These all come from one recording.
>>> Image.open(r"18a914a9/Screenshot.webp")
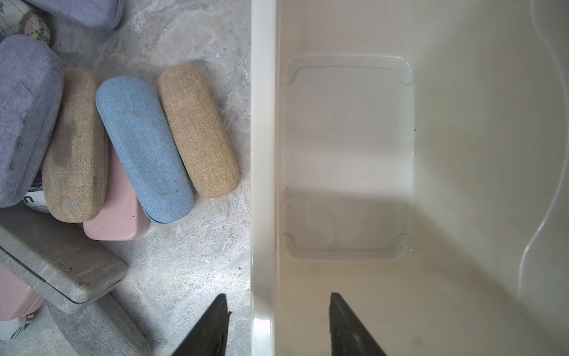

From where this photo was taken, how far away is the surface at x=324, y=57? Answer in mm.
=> about 282 millimeters
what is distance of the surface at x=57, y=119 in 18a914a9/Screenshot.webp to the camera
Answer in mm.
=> about 211 millimeters
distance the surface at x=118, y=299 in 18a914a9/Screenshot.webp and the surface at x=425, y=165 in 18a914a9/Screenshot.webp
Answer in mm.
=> about 457 millimeters
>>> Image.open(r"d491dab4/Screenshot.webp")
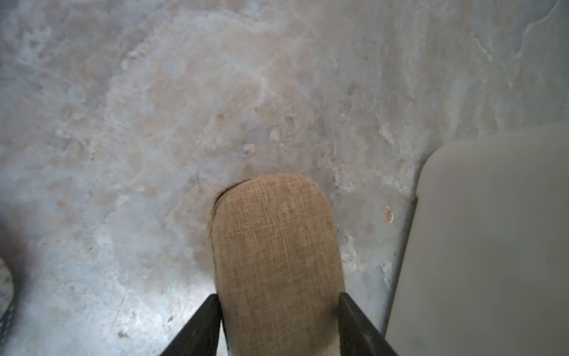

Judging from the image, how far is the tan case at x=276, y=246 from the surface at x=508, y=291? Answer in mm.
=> about 99 millimeters
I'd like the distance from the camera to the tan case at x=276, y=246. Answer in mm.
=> about 86 millimeters
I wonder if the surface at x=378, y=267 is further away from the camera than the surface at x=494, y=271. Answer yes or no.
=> yes
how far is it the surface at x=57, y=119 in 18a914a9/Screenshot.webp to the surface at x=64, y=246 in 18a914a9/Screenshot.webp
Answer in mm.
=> about 136 millimeters
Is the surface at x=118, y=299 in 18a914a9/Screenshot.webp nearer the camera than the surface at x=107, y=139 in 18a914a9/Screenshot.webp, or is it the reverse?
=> the surface at x=107, y=139 in 18a914a9/Screenshot.webp
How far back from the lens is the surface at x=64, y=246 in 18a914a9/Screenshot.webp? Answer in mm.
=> about 236 millimeters
